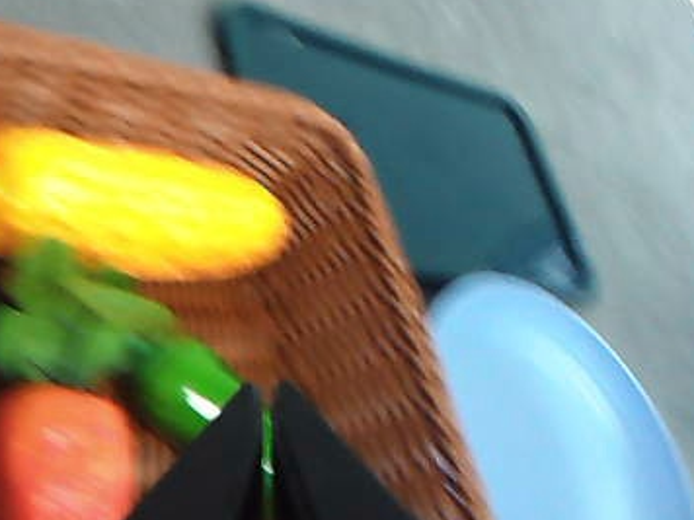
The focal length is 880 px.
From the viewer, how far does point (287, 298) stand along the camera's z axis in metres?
0.372

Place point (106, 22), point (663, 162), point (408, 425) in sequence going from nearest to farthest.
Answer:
1. point (408, 425)
2. point (106, 22)
3. point (663, 162)

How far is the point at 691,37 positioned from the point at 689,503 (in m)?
0.728

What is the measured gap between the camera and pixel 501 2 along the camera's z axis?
29.14 inches

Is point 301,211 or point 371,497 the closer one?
point 371,497

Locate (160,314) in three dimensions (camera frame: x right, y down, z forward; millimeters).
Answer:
(-52, 15, 247)

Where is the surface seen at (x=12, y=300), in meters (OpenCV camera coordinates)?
(-0.096, 0.012, 0.249)

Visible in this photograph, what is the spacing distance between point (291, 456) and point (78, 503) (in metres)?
0.159

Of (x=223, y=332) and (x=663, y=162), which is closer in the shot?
(x=223, y=332)

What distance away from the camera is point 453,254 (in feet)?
1.640

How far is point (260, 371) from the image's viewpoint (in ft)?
1.171

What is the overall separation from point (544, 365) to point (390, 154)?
14.5 cm

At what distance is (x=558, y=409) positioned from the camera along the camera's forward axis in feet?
1.634

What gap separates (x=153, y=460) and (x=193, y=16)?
0.252 m

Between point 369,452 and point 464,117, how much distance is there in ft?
1.004

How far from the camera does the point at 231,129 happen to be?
0.354m

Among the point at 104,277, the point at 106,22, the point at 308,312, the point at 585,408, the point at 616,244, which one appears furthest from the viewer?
the point at 616,244

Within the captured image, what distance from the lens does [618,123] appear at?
78.0 centimetres

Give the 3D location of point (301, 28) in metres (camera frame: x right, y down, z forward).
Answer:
(-0.026, -0.135, 0.506)

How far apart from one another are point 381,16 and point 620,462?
12.29 inches

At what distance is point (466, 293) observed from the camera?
462mm

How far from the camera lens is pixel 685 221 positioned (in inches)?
30.13

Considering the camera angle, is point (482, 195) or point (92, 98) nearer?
point (92, 98)
